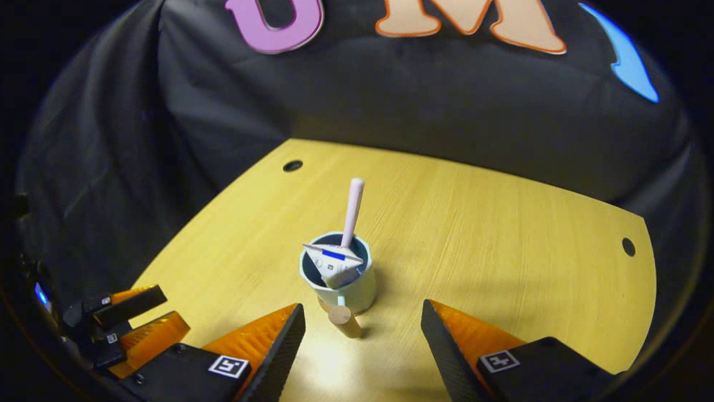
<question>Need to know the nearer one: the spot at pixel column 210, row 136 or the spot at pixel column 522, row 175.</question>
<answer>the spot at pixel column 522, row 175</answer>
<question>Pick the farther one: the spot at pixel column 207, row 166 or the spot at pixel column 501, row 215.</question>
<answer>the spot at pixel column 207, row 166</answer>
<question>How far do you reckon the spot at pixel column 523, row 161 is from the spot at pixel column 367, row 72? Give it in millimetres. No need to be exact. Don't use digits.</question>
<answer>four hundred nineteen millimetres</answer>
<question>what is distance of the spot at pixel column 367, row 72 to the camera
Give it in millimetres. No need to be exact. Don't use digits.</question>
<answer>four hundred thirty-three millimetres</answer>
<question>How far is the spot at pixel column 523, row 161 from me, looking through this camera? Give it in millimetres. No need to be exact. Don't use digits.</question>
<answer>four hundred twenty-eight millimetres</answer>
<question>Estimate the true distance between the spot at pixel column 522, row 175 and the spot at pixel column 207, row 166. Give it in millimetres. No need to be exact. Don't use digits.</question>
<answer>nine hundred ninety-three millimetres</answer>
